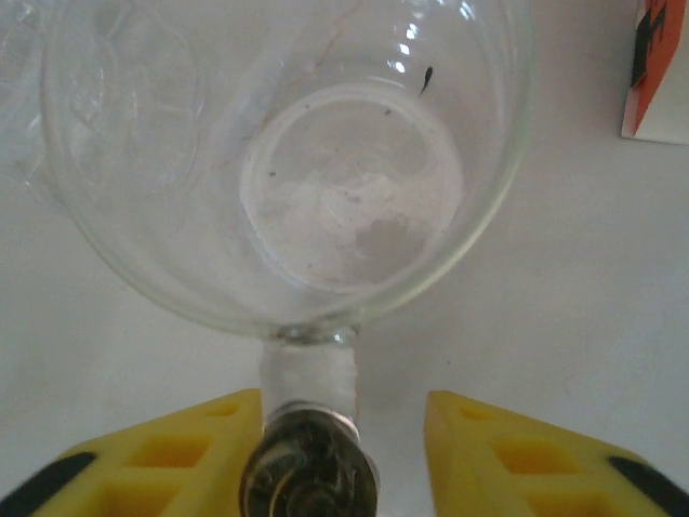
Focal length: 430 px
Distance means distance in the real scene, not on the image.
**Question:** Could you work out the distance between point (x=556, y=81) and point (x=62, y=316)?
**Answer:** approx. 0.228 metres

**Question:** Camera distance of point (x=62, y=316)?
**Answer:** approx. 0.187 metres

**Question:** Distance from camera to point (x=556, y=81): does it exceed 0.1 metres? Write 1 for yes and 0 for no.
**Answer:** 1

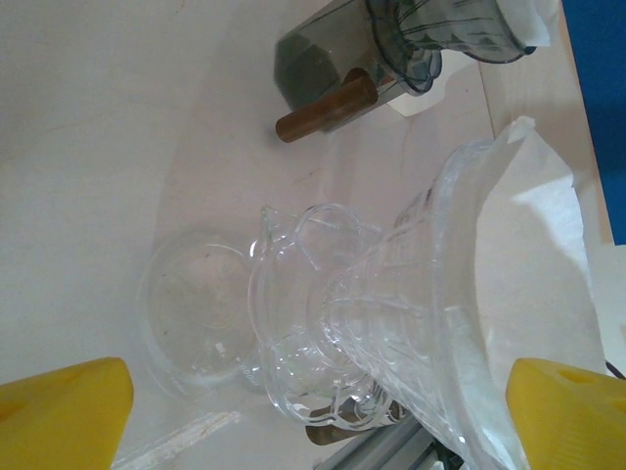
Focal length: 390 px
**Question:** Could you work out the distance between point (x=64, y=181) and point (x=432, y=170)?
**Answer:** approx. 0.402 metres

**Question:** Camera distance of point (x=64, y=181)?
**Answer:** approx. 0.202 metres

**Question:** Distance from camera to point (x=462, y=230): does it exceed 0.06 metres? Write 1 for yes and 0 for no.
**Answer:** 1

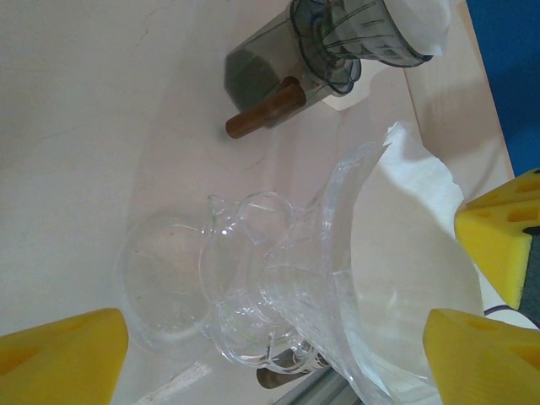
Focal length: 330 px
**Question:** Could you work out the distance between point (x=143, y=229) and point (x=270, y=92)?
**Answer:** approx. 0.164 metres

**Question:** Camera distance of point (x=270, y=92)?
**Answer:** approx. 0.305 metres

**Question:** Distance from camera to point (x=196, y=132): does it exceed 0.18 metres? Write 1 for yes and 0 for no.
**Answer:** 1

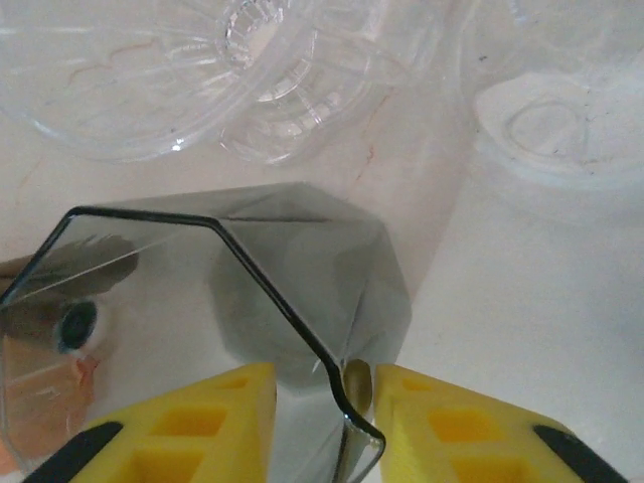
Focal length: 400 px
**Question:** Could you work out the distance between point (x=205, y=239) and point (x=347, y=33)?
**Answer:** approx. 0.103 metres

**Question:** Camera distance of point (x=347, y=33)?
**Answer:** approx. 0.150 metres

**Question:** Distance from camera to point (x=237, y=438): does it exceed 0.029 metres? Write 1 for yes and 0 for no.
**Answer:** 1

